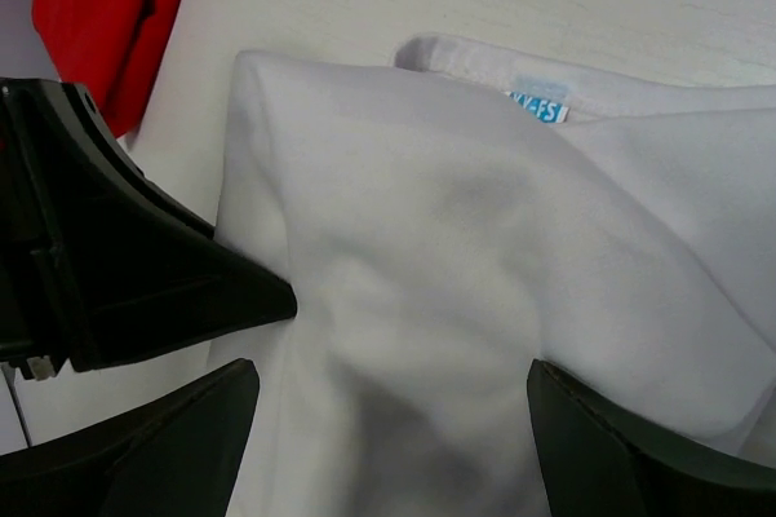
**Question:** Going 2cm along the direction the fingers point: short of the white cloth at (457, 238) still?
**Answer:** Yes

**Question:** Compared with the jaws, is the white cloth on the left or the right?
**Answer:** right

